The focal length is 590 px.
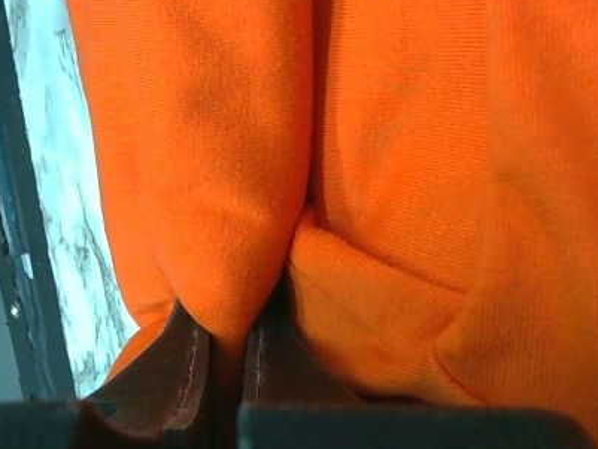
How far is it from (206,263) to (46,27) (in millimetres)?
175

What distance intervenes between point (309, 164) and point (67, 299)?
0.224 metres

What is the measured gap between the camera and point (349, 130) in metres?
0.103

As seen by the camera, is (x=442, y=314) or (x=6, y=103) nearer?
(x=442, y=314)

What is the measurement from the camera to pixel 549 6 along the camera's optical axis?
0.070 m

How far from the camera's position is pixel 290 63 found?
0.101 meters

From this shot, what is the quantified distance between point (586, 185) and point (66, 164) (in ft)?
0.742

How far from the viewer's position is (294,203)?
0.109m

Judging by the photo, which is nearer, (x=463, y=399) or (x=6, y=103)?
(x=463, y=399)

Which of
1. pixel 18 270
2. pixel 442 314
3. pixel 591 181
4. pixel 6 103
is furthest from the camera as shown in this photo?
pixel 18 270

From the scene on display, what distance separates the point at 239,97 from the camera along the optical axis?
101 mm

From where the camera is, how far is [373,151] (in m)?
0.100

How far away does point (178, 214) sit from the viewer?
0.355 feet

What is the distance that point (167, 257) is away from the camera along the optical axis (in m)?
0.112

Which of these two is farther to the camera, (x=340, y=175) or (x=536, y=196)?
(x=340, y=175)

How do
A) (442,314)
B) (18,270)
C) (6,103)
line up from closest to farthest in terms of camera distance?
(442,314) < (6,103) < (18,270)

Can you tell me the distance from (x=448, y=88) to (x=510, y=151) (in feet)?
0.055

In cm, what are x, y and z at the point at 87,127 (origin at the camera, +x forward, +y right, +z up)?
(22.2, -8.2, 3.8)

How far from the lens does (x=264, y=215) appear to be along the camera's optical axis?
106 mm

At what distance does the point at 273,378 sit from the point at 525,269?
0.127 ft

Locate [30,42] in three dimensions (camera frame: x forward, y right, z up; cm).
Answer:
(24.9, -11.8, 8.0)

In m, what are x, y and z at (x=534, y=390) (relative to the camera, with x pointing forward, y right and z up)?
(0.079, 0.031, -0.022)

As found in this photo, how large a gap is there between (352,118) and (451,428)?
2.94 inches
